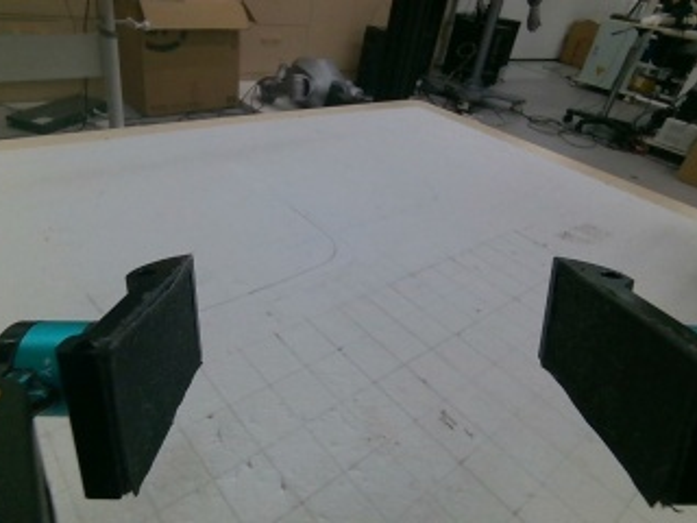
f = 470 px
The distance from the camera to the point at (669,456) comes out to 2.7 inches.
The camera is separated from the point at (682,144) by 115.9 inches.
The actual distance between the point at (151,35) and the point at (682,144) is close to 119.9 inches.
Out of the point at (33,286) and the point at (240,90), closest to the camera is the point at (33,286).
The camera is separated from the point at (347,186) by 14.9 inches.
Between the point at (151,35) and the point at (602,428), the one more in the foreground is the point at (602,428).
